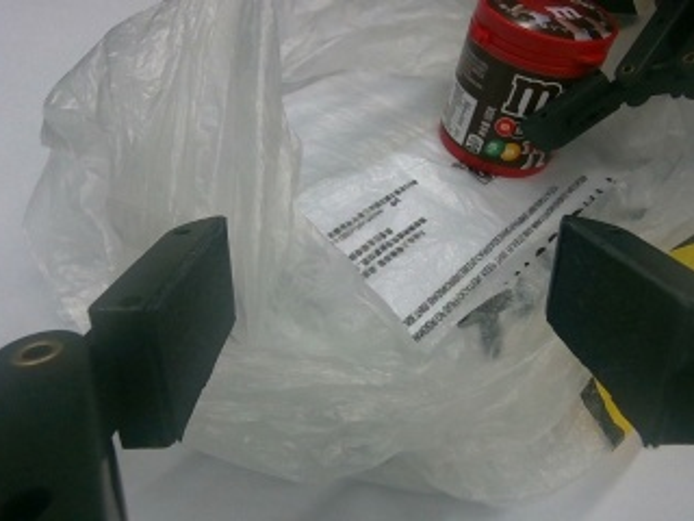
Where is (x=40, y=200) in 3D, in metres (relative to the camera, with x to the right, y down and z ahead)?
(-0.117, -0.023, 0.180)

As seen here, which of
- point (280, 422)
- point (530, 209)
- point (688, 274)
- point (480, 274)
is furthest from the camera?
point (530, 209)

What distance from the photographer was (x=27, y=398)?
63 mm

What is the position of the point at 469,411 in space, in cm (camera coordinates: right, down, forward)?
(3.1, 3.8, 11.8)

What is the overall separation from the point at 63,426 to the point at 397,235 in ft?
0.538

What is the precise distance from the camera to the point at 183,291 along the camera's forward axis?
0.080 m

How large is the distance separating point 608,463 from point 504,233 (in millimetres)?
103

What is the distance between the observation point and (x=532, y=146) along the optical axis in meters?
0.228

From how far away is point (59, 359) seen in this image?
7.0 centimetres

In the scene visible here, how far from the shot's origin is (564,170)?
0.255 meters

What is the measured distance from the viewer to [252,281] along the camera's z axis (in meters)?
0.134

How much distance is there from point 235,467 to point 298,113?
186mm

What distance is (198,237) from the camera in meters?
0.093

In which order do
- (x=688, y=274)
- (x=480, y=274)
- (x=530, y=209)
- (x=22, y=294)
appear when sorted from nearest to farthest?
(x=688, y=274), (x=22, y=294), (x=480, y=274), (x=530, y=209)

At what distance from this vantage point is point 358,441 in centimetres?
11.0

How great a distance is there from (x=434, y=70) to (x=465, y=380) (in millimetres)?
237

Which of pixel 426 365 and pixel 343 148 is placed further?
pixel 343 148

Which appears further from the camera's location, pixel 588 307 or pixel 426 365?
pixel 426 365

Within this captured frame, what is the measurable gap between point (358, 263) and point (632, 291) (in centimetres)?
12.4

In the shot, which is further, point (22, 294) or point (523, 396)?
point (22, 294)

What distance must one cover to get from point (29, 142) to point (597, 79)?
260 mm

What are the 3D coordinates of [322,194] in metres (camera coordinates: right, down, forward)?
(-0.011, -0.031, 0.221)

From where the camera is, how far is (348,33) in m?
0.278
